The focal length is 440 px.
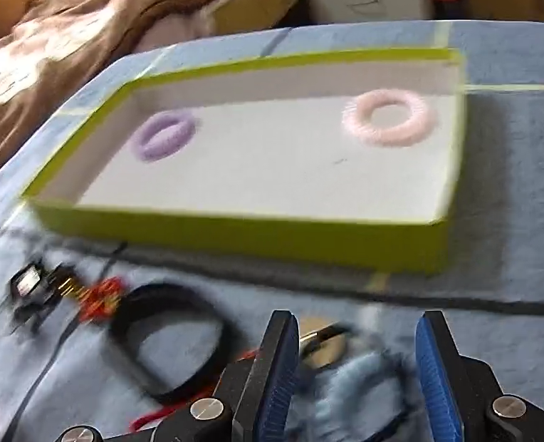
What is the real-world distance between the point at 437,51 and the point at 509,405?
0.232 m

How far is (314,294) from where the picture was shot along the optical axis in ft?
0.619

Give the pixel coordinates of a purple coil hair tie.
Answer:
(165,136)

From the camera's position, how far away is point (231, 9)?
106.4 cm

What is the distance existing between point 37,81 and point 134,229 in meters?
0.707

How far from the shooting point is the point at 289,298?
19.2 cm

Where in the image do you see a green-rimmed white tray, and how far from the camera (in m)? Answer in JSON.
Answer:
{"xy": [243, 232], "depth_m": 0.196}

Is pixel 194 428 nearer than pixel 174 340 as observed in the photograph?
Yes

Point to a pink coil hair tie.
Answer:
[389,118]

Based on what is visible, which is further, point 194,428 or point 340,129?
point 340,129

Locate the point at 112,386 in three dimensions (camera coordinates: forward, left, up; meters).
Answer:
(0.187, 0.078, -0.076)

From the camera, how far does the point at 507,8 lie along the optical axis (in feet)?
4.098

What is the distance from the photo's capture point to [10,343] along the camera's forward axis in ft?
0.752

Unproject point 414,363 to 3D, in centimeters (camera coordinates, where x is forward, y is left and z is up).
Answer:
(14.9, -5.1, -5.3)

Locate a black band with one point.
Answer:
[169, 336]

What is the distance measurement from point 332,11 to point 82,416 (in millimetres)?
1417

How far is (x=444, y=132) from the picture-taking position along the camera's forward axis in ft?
0.769

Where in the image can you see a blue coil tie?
(364, 400)

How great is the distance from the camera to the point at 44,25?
54.34 inches

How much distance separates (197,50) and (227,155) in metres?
0.219

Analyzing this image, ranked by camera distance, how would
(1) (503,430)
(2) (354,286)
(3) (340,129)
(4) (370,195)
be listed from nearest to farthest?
(1) (503,430) < (2) (354,286) < (4) (370,195) < (3) (340,129)

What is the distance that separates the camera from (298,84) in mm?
301
